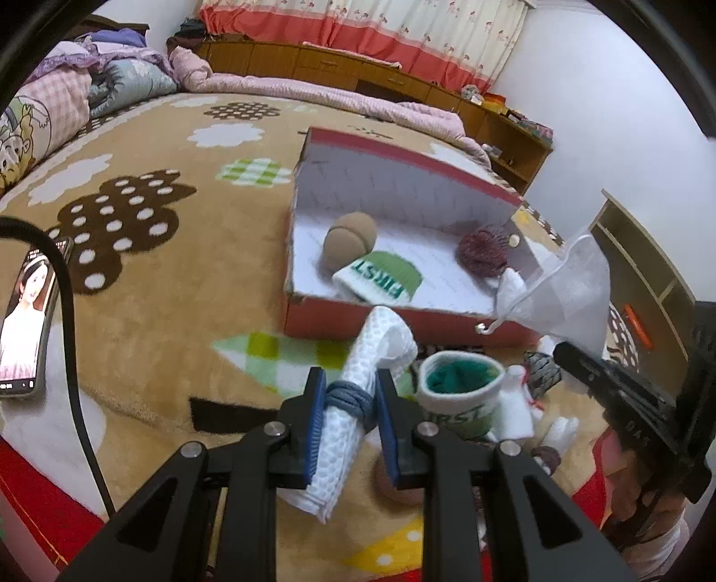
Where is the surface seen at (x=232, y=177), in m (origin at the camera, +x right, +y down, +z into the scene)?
(-0.149, -0.169, 0.309)

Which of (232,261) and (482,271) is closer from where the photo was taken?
(232,261)

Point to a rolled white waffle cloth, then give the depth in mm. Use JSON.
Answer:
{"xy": [378, 340], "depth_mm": 126}

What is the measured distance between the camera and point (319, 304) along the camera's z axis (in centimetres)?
15.6

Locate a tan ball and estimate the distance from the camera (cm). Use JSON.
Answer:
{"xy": [351, 233], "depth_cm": 21.3}

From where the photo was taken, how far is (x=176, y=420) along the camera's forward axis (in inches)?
5.01

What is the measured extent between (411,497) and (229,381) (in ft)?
0.412

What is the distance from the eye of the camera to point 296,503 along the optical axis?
0.084m

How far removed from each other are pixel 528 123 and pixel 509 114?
197 millimetres

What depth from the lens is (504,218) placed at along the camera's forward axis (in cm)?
30.6

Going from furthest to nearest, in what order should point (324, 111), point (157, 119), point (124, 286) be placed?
point (324, 111) → point (157, 119) → point (124, 286)

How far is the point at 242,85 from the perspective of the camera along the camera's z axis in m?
0.767

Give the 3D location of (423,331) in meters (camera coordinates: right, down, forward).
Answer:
(0.056, 0.018, 0.191)

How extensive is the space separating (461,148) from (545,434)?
1181 mm

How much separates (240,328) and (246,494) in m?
0.132

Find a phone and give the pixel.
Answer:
(27, 313)

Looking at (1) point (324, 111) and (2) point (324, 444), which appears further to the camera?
(1) point (324, 111)

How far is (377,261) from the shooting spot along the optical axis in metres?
0.206

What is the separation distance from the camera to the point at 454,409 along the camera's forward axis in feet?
0.442

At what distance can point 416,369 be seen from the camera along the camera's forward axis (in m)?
0.195
